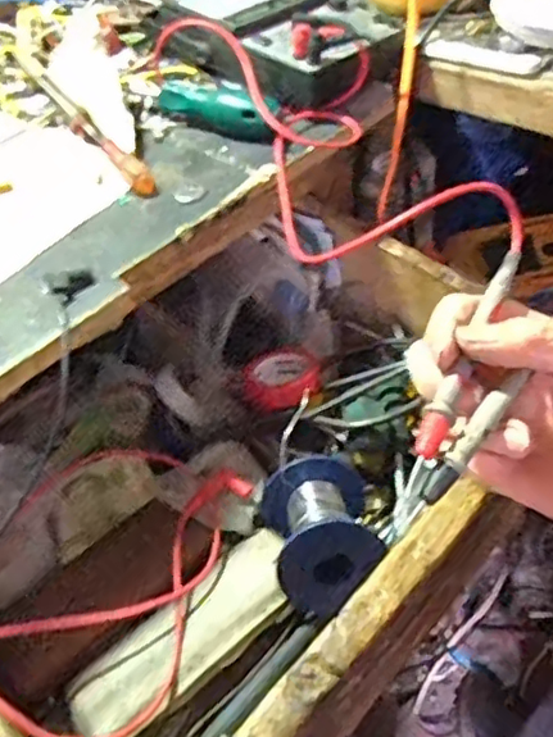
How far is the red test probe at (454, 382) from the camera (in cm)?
33.5
